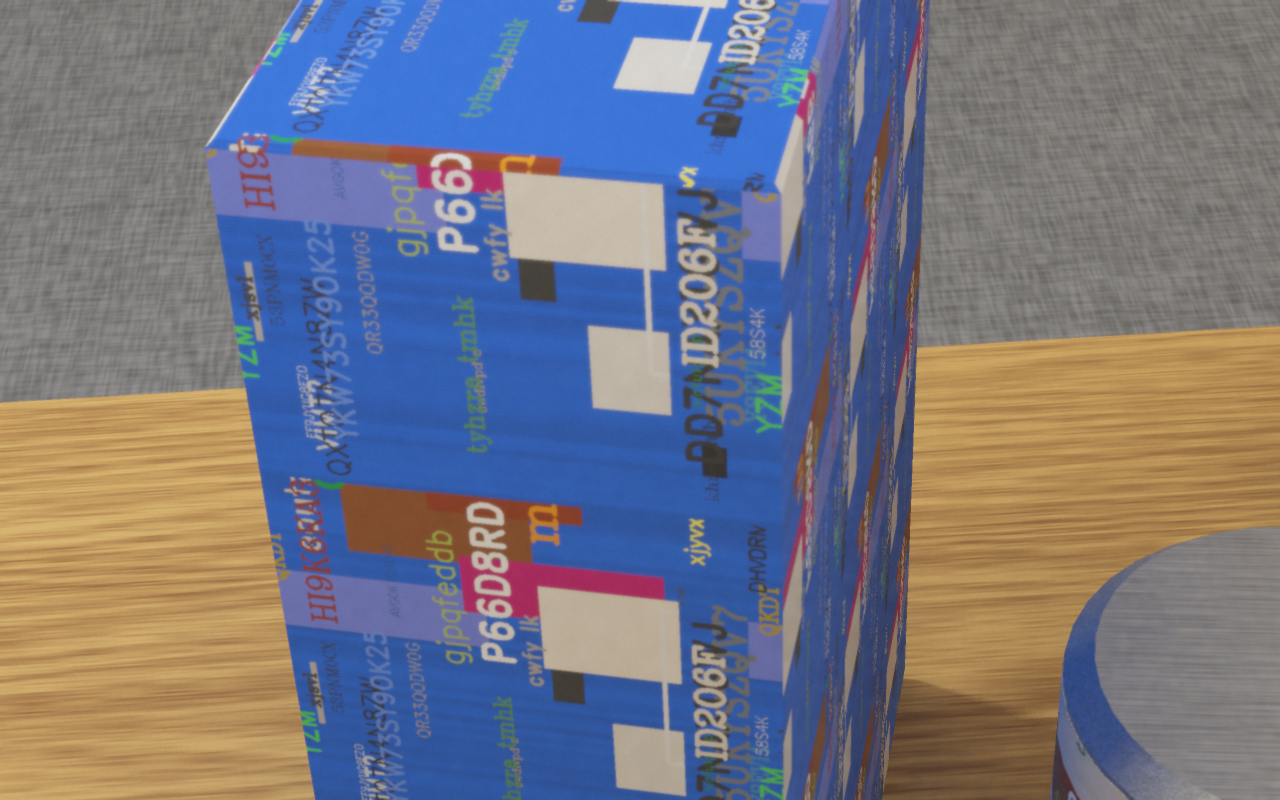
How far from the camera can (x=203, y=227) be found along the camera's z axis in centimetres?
200.9

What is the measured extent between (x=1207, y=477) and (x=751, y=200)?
1.058 feet

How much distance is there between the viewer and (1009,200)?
1995 millimetres

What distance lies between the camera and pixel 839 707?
37.5 cm

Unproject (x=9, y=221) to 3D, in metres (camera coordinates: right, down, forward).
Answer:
(-0.516, -0.146, 2.027)

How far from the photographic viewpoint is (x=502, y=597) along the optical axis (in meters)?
0.301

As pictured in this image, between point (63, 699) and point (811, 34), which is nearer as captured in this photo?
point (811, 34)

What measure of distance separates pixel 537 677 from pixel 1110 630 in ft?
0.275

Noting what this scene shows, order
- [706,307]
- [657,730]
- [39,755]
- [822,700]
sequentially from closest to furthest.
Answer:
[706,307], [657,730], [822,700], [39,755]

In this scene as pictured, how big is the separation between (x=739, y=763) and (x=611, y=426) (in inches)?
2.12

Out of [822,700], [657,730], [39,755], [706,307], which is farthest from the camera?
[39,755]

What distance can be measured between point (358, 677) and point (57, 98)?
1.952 metres

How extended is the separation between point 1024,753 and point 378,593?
0.221m

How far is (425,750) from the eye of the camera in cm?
32.1

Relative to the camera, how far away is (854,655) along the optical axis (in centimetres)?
39.2

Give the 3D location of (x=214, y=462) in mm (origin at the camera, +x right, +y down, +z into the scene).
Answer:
(-99, 15, 575)

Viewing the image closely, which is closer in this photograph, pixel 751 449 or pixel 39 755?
pixel 751 449

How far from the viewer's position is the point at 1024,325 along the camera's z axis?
1.859 m

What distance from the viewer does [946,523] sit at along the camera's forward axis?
1.798 feet

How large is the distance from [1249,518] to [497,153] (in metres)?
0.323

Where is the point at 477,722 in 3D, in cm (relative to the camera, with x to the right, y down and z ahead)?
(-2.1, 4.1, 31.5)

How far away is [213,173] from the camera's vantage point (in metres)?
0.271
